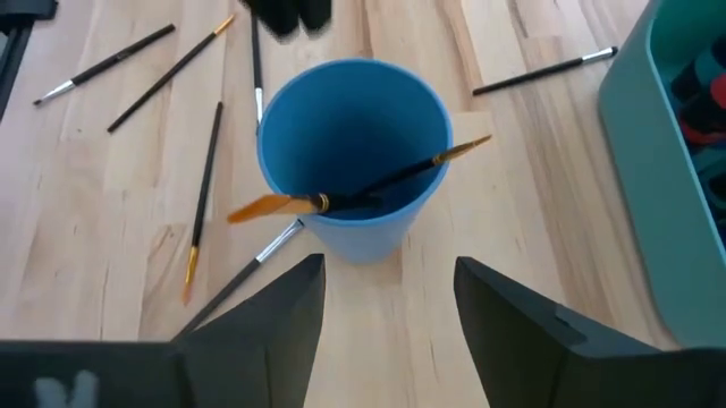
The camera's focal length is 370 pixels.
- Using the usual image convention with the origin at the top-left corner, which has a greater row index: the brush shaft seen at (154,35) or the blue cup seen at (356,122)?
- The blue cup.
- If the brush shaft seen at (154,35) were knocked straight sideways toward the farther of the photo's left and right edges, which edge would it head for, left or right?
- Right.
- In a y-up frame laid over the photo, is the y component of the offset vector from the blue cup seen at (356,122) toward the brush shaft seen at (154,35) positive or negative?
- Positive.
- If the image is cropped to the columns between its right edge and the brush shaft seen at (154,35)'s center, is the blue cup seen at (356,122)'s center inside the crop?
- Yes.
- If this photo were rotated a quarter turn counterclockwise, would the blue cup seen at (356,122) end up above or below the thin black paintbrush seen at (212,35)?
- Above.
